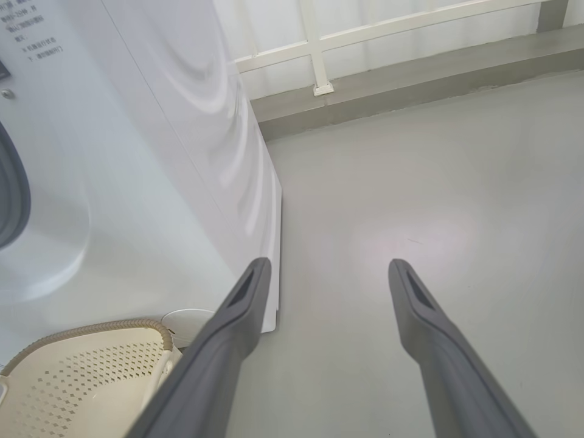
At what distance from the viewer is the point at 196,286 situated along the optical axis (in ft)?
1.361

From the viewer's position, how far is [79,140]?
281 mm

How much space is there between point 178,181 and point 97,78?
0.104 m

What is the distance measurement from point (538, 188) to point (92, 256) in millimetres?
820

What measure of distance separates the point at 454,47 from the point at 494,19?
164 mm

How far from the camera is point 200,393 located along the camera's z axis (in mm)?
59

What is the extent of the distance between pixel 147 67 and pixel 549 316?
0.616 m

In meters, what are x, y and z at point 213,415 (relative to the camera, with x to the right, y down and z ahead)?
(-0.016, 0.040, 0.059)

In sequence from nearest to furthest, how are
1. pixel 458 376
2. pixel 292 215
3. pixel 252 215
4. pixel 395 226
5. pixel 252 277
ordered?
pixel 458 376 < pixel 252 277 < pixel 252 215 < pixel 395 226 < pixel 292 215

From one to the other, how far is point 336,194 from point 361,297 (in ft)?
1.080

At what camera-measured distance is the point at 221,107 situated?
0.504 m

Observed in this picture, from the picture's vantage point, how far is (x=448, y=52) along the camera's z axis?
115.2 centimetres

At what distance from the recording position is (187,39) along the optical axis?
42.5cm

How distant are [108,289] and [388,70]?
1182mm

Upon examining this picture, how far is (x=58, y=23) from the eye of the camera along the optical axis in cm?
22.6

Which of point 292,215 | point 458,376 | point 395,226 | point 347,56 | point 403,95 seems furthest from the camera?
point 347,56

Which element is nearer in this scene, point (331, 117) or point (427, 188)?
point (427, 188)

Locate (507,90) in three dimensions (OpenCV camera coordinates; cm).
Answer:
(72.0, -43.3, 96.0)

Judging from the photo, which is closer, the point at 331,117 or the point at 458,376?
the point at 458,376

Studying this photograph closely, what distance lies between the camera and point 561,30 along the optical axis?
1064mm

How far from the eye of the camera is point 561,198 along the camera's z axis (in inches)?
22.36

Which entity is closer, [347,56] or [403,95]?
[403,95]

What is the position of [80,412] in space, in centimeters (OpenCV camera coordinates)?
(-37.3, 34.1, 51.6)
